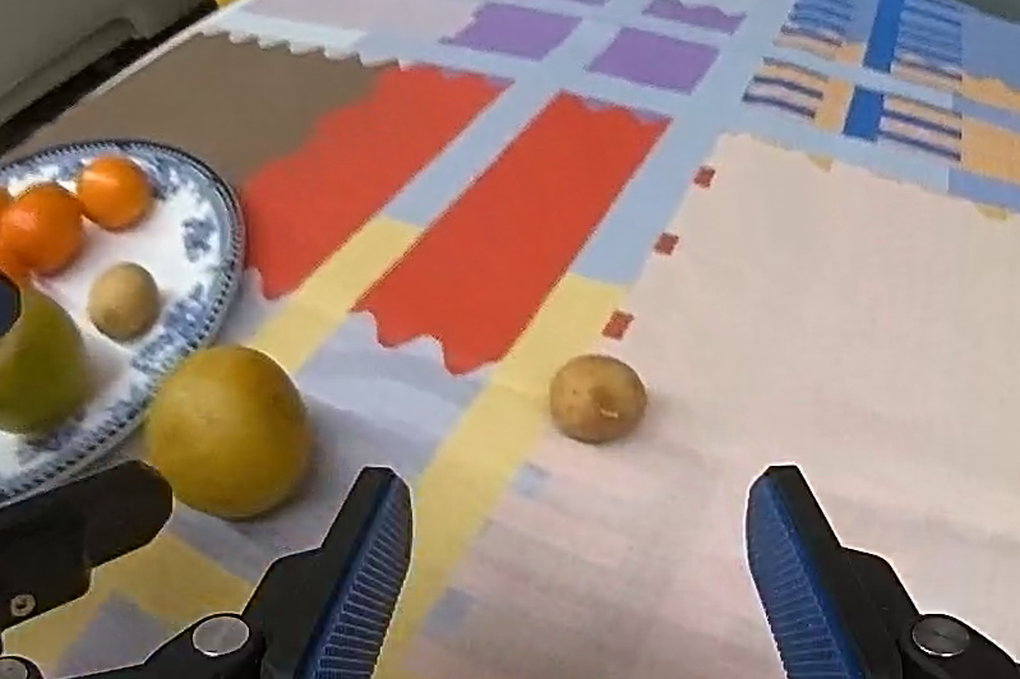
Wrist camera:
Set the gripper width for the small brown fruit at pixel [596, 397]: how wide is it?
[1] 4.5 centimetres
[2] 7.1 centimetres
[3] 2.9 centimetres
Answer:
3
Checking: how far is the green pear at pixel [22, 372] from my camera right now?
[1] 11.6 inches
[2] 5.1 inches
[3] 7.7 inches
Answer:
3
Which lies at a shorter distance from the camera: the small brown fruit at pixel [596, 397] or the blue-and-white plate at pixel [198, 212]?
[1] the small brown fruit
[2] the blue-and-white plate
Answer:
1
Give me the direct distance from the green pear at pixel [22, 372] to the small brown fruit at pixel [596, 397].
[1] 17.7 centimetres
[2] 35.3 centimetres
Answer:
1
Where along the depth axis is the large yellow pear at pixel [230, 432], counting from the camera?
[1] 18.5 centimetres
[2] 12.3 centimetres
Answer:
1
